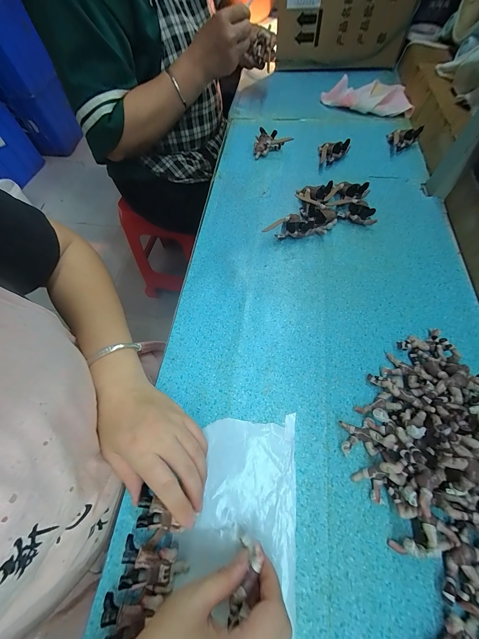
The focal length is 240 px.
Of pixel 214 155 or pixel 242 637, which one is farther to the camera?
pixel 214 155

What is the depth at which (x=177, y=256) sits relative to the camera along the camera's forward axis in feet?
4.031

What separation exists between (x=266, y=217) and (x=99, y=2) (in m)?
0.389

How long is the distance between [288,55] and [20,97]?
5.125ft

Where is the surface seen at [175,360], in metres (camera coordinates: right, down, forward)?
(-0.084, 0.054, 0.317)

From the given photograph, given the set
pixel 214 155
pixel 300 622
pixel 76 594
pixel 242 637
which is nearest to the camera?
pixel 242 637

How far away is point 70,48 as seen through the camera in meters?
0.371

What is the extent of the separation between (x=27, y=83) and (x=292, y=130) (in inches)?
64.09

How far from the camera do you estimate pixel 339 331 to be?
0.323 meters

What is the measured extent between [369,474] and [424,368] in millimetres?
133

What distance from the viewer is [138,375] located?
0.892 ft

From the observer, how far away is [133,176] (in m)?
0.643

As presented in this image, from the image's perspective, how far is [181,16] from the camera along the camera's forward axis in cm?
42.4

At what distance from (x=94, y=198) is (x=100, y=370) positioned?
1990 millimetres

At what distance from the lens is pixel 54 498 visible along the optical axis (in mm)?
170

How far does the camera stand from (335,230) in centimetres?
39.8

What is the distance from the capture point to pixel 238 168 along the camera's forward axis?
482 mm

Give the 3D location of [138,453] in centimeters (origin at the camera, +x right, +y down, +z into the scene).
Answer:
(-9.0, 12.0, 21.4)

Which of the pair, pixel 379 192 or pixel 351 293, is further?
pixel 379 192

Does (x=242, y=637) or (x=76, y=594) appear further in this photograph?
(x=76, y=594)

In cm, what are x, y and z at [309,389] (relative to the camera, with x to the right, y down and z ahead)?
(8.6, 8.6, 29.3)

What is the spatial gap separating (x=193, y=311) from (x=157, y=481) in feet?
0.680

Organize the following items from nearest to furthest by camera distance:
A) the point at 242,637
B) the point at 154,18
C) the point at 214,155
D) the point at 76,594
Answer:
the point at 242,637 < the point at 76,594 < the point at 154,18 < the point at 214,155
